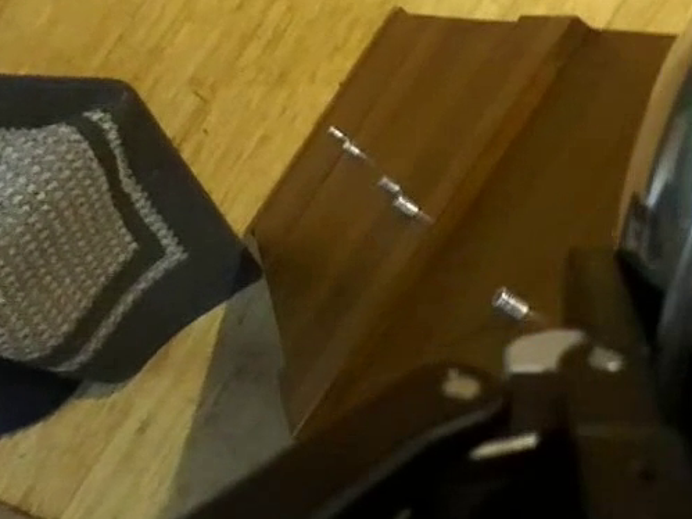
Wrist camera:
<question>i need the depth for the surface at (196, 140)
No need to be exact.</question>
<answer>5 ft.</answer>
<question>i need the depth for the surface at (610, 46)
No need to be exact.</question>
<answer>2 ft.</answer>
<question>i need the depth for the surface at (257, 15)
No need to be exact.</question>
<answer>5 ft.</answer>
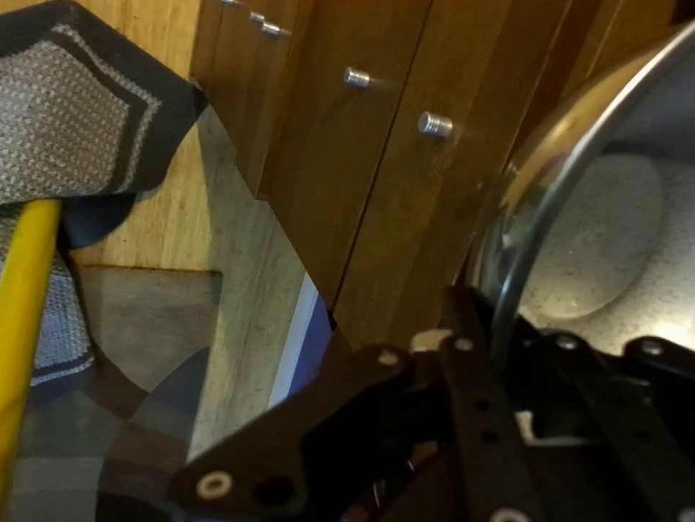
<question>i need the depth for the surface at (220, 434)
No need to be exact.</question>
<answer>6 ft.</answer>
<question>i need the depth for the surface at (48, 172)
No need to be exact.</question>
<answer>3 ft.</answer>
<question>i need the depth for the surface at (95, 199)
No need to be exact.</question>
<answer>4 ft.</answer>
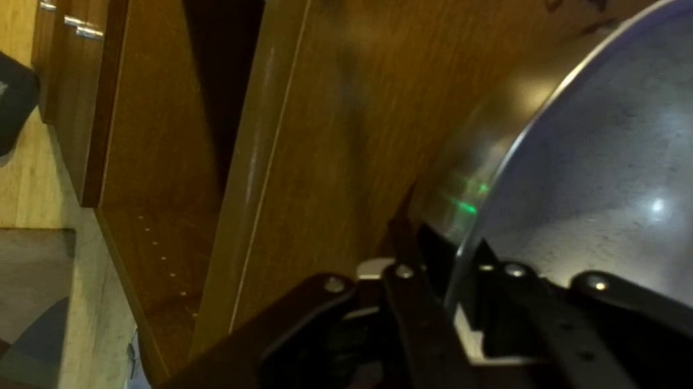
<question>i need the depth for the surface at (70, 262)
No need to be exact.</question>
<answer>5 ft.</answer>
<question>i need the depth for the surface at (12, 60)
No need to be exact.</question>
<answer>4 ft.</answer>
